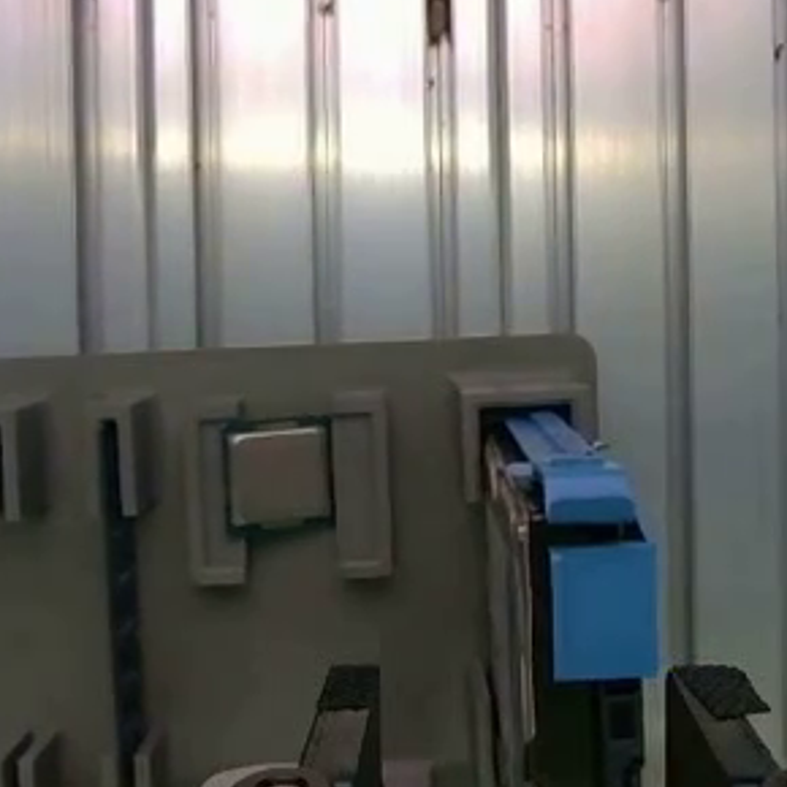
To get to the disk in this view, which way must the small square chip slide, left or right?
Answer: Right.
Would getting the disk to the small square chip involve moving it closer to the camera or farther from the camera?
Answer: Farther.
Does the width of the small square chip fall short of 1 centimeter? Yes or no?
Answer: No.
